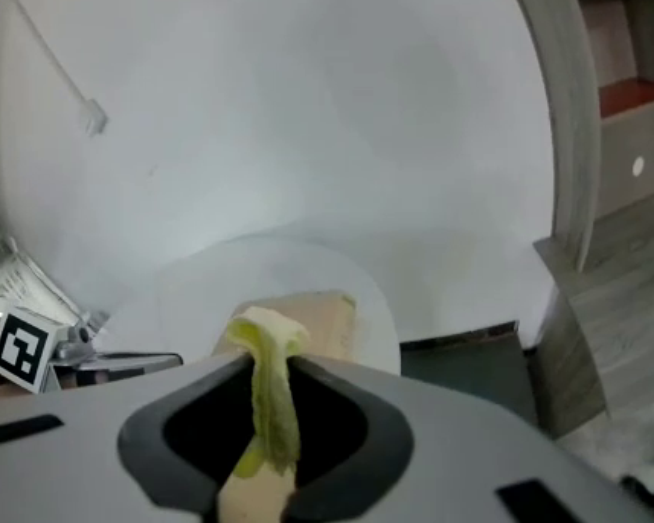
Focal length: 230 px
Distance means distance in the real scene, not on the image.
The point at (198, 105) and the point at (311, 48) sit about 11.0 inches from each other.
Of the point at (147, 37) and the point at (465, 261), the more distant from the viewpoint is the point at (465, 261).
The point at (330, 26) is at a depth of 11.3 inches.
The segment joining the point at (147, 37) and the point at (316, 183) has a length of 21.1 inches.
The point at (423, 310) lies at roughly 29.9 inches from the camera.
The scene depth at the point at (311, 48) is 12.4 inches.
From where the picture was taken, the point at (198, 105) is about 15.4 inches away.
The distance separating the point at (423, 310) and the point at (465, 261) is roughly 8.9 inches.
